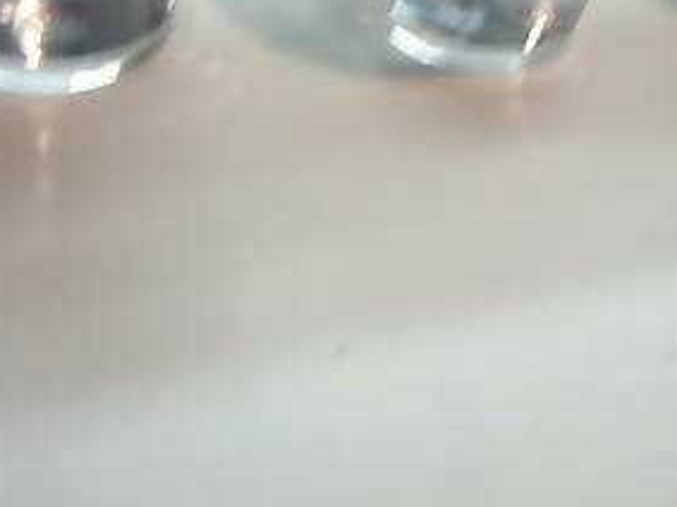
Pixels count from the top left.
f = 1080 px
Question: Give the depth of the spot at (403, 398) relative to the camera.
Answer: 9 inches.

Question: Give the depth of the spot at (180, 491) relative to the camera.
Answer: 8 inches.

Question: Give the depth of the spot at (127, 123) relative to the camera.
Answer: 11 inches.

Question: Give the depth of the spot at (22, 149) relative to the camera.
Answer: 10 inches.

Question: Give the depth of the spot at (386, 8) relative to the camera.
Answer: 12 inches.

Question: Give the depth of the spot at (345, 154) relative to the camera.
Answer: 11 inches.

